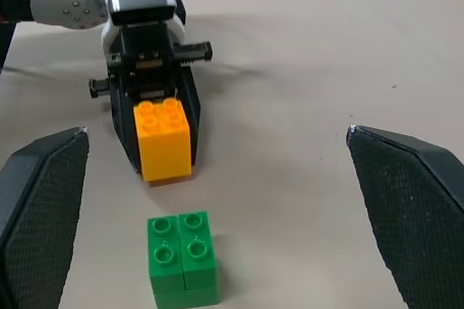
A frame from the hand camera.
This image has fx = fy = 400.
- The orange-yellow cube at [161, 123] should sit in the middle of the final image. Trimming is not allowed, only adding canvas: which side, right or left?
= left
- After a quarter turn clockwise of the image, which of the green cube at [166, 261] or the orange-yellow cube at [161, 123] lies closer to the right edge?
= the orange-yellow cube
